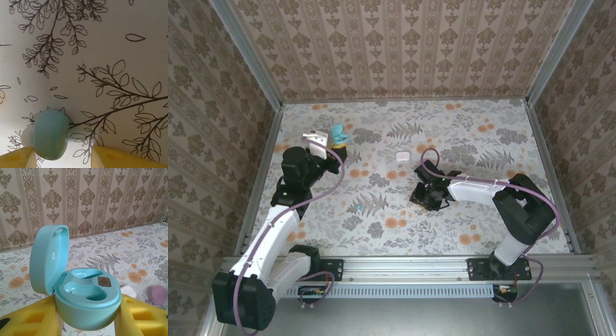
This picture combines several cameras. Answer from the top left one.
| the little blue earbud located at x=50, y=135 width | 1.5 cm |
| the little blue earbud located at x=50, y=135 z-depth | 8.5 cm |
